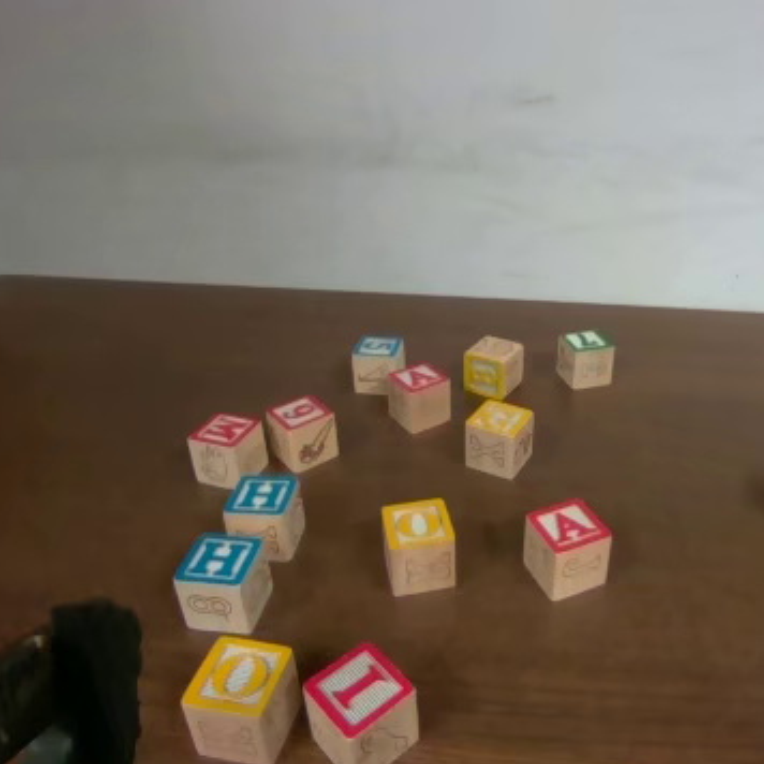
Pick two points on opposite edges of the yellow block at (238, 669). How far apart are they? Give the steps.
Physical size ~ 2.6 cm
Endpoints: (231, 711), (243, 641)
Apparent size = sqrt((243 - 231)**2 + (711 - 641)**2) = 71 px
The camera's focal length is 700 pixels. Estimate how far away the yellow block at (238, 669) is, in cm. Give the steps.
Distance = focal length * physical size / apparent size = 700 * 2.6 / 71 = 25.6 cm
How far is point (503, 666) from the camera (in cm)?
29.1
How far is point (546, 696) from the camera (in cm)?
27.9
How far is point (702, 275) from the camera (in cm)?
60.1
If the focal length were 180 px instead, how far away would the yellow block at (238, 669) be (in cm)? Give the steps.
Distance = focal length * physical size / apparent size = 180 * 2.6 / 71 = 6.6 cm
